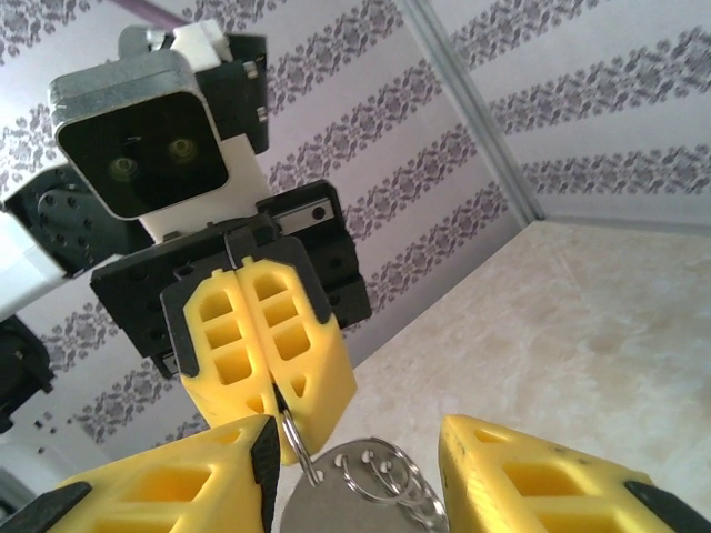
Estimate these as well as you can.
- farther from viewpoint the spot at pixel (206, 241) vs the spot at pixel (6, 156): spot at pixel (6, 156)
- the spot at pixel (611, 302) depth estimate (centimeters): 55
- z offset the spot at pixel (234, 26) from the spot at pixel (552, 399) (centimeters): 22
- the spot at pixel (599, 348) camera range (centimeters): 50
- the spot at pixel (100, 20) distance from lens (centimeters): 65
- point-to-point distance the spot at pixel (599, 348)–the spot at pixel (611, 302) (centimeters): 8
